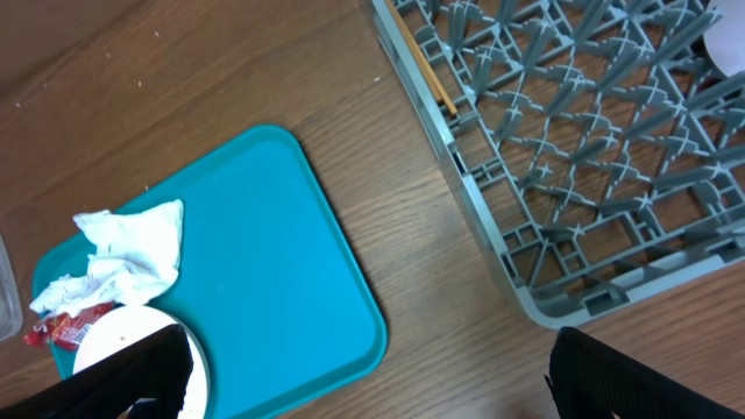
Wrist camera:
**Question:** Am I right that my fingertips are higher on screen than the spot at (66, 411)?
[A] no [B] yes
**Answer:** B

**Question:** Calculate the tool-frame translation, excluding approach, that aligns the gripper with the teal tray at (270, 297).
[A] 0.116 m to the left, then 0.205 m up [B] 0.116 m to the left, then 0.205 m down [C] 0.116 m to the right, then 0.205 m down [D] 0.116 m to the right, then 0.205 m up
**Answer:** B

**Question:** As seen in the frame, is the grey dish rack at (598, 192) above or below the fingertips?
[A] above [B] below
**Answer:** A

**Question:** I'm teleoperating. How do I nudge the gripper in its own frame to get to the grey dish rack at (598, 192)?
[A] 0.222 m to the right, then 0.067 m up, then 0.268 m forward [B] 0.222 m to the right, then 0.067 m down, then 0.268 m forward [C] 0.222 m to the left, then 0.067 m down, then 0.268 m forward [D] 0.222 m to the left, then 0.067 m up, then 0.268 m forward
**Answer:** B

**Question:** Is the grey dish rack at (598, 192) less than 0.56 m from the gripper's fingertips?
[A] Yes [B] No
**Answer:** A

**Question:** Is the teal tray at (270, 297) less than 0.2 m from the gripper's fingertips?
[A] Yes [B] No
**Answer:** B

